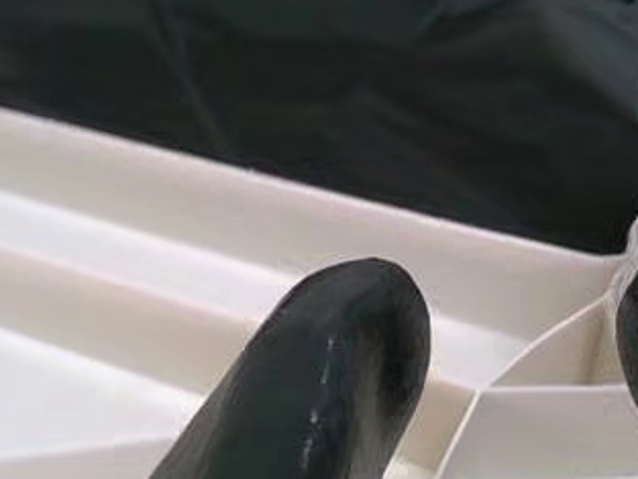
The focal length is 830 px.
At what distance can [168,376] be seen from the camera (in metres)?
0.21

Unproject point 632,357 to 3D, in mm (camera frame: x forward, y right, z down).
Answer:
(93, 36, 14)

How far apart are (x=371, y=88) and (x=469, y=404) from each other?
190 millimetres

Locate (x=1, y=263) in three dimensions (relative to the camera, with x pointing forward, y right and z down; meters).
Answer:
(0.219, -0.077, 0.006)

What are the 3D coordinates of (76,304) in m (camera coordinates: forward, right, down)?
(0.220, -0.059, 0.016)

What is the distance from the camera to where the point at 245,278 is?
23.2 cm

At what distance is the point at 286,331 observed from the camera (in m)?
0.08

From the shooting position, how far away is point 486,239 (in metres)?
0.20

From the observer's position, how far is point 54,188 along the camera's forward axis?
0.831 ft

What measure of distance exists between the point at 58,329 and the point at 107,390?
22mm

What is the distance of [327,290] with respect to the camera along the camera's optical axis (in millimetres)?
86

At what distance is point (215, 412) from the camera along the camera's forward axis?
0.228 feet

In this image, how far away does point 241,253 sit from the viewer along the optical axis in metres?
0.24

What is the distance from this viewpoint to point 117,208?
255 mm
